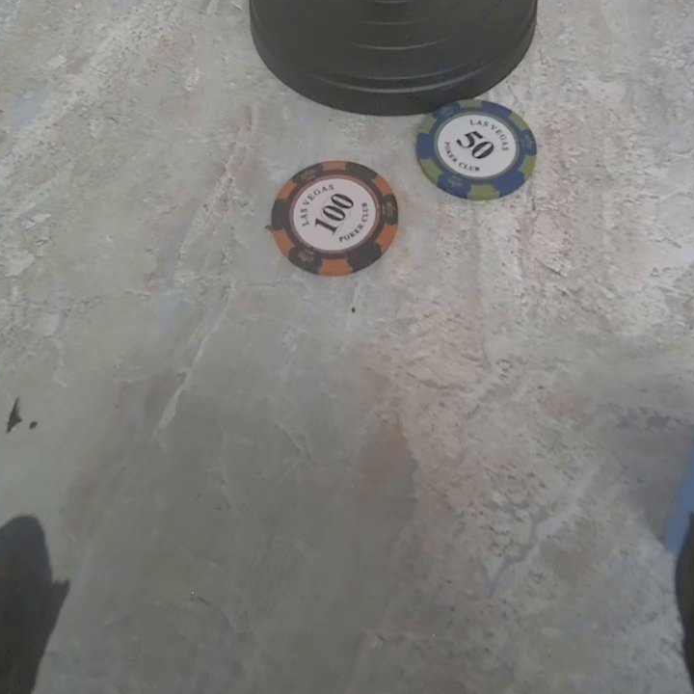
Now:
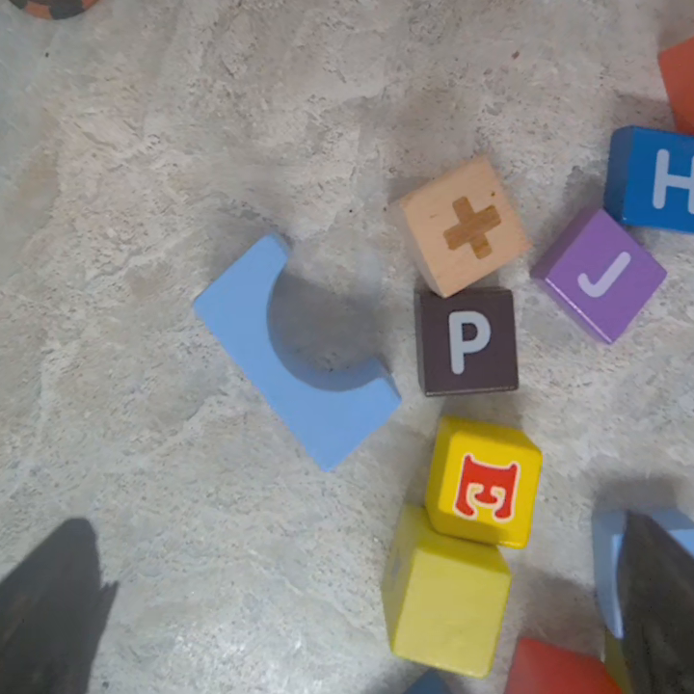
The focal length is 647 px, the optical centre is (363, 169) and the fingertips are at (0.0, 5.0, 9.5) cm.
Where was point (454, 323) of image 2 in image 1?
out of view
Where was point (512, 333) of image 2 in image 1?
out of view
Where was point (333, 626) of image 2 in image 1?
out of view
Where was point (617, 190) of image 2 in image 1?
out of view
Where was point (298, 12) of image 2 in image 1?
[595, 198]
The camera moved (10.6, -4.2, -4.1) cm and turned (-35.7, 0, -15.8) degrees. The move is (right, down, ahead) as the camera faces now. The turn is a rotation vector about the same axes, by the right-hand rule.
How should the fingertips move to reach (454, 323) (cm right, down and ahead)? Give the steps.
In image 1: out of view, so can't triangulate
Depth by eye: about 19.9 cm
Right of the camera: about 2.8 cm
Down from the camera: about 4.4 cm
From the fingertips = (right, down, depth) - fingertips = (2.8, 4.4, 19.9) - (0.0, 5.0, 9.5) = (2.8, -0.6, 10.4) cm
Between the fingers? no
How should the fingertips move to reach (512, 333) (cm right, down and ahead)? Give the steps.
In image 1: out of view, so can't triangulate
Depth by eye: about 19.9 cm
Right of the camera: about 4.6 cm
Down from the camera: about 4.7 cm
From the fingertips = (right, down, depth) - fingertips = (4.6, 4.7, 19.9) - (0.0, 5.0, 9.5) = (4.6, -0.3, 10.4) cm
Between the fingers? no
